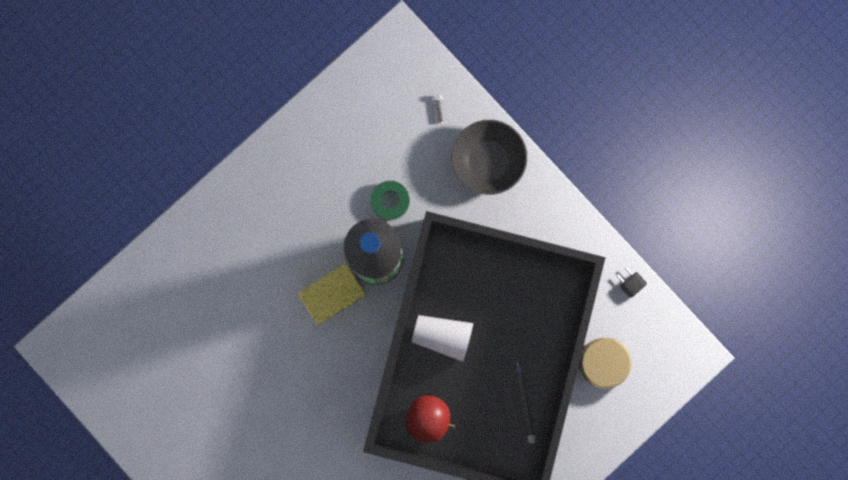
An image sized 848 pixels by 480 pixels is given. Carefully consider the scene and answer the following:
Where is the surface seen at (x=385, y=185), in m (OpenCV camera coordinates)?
(-0.065, -0.092, 2.444)

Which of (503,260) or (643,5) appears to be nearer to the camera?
(503,260)

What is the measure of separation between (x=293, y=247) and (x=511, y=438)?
19.23 inches

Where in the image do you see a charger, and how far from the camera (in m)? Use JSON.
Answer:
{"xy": [632, 284], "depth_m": 2.421}

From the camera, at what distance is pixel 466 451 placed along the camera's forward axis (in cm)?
241.8

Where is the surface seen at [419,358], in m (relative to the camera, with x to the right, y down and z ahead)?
(-0.008, 0.199, 2.433)

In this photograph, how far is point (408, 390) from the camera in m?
2.428

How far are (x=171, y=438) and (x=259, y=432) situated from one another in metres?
0.148

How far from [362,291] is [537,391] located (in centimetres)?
33.8

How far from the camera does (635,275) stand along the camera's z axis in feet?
7.949

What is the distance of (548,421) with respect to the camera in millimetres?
2422

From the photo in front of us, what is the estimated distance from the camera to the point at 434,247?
2.450m

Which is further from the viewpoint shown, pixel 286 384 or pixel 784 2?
pixel 784 2

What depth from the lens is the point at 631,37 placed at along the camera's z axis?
10.933ft

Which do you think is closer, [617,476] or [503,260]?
[503,260]

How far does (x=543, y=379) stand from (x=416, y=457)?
26.8 cm

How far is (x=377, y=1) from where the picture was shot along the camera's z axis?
334.3 centimetres

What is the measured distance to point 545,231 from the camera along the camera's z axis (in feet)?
8.054

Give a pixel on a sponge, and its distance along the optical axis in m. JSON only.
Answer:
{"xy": [332, 294], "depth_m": 2.414}
